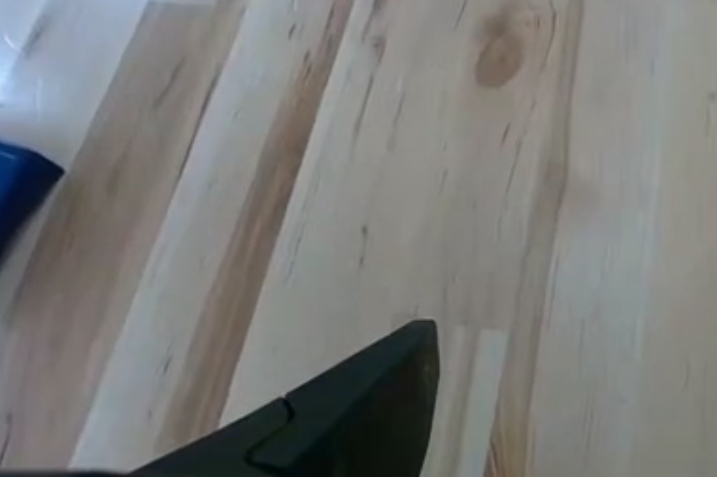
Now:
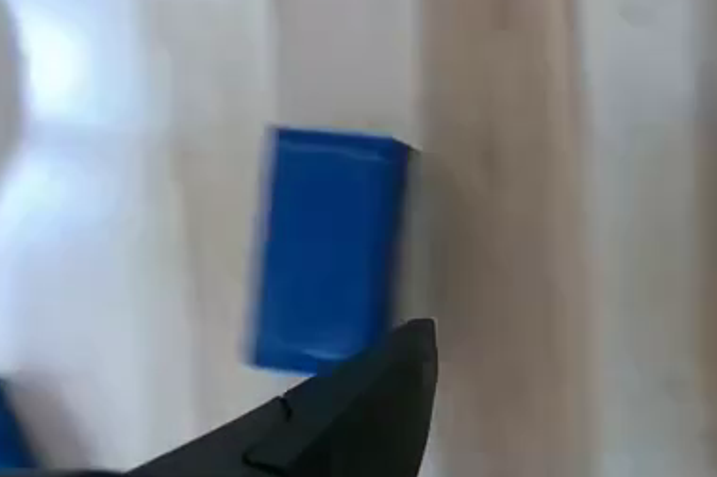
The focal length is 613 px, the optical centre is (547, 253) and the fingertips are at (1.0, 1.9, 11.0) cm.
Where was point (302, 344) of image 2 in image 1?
out of view
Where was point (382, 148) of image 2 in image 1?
[20, 154]
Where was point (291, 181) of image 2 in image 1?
out of view
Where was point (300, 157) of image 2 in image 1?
out of view
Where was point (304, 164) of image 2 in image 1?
out of view
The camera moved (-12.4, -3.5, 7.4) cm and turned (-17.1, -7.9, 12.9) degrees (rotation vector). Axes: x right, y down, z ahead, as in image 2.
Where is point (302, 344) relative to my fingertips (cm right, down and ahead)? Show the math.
In image 1: out of view, so can't triangulate
Depth by eye ≈ 14.8 cm
Right of the camera = (x − centre x) × depth ÷ focal length = (302 − 547) × 14.8 ÷ 613 = -5.9 cm
Down from the camera = (y − centre y) × depth ÷ focal length = (344 − 253) × 14.8 ÷ 613 = 2.2 cm
From the fingertips = (right, down, depth) − fingertips = (-5.9, 2.2, 14.8) − (1.0, 1.9, 11.0) = (-6.9, 0.3, 3.8) cm
Would the fingertips close on that exact spot? no
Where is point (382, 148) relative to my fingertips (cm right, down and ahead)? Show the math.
In image 1: (20, 154)
Lens distortion: small
Without the rotation = (20, 154) rotated by (17.1, 7.9, -12.9) degrees = (97, 86)
Shift in x = 97 − 382 = -285 px
Pixels from centre = 97 − 547 = -450 px
Depth = (focal length × move right − pixels from centre × move ahead) ÷ shift = (613 × (-12.4) − (-450) × 7.4) ÷ (-285) = (-7601.2 − (-3330)) ÷ (-285) = -4271.2 ÷ (-285) = 15.0 cm
Right of the camera = (x − centre x) × depth ÷ focal length = (382 − 547) × 15.0 ÷ 613 = -4.0 cm
Down from the camera = (y − centre y) × depth ÷ focal length = (148 − 253) × 15.0 ÷ 613 = -2.6 cm
From the fingertips = (right, down, depth) − fingertips = (-4.0, -2.6, 15.0) − (1.0, 1.9, 11.0) = (-5.0, -4.5, 4.0) cm
Would the fingertips close on that exact spot? no
